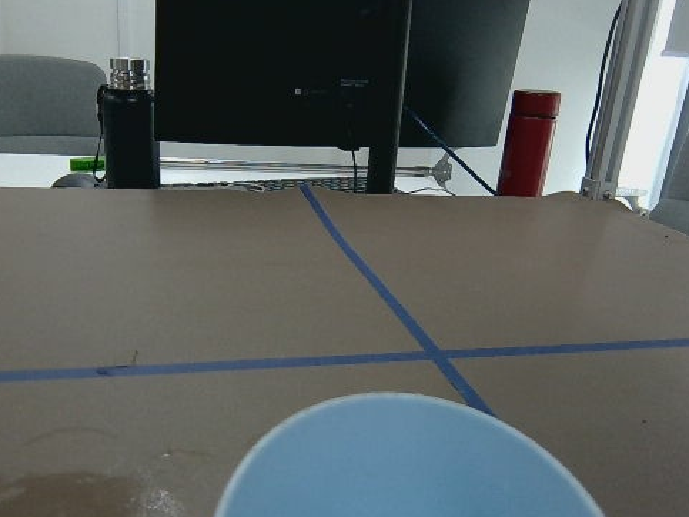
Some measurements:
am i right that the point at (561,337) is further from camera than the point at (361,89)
no
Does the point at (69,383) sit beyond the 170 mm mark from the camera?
yes
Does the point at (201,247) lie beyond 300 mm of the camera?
yes
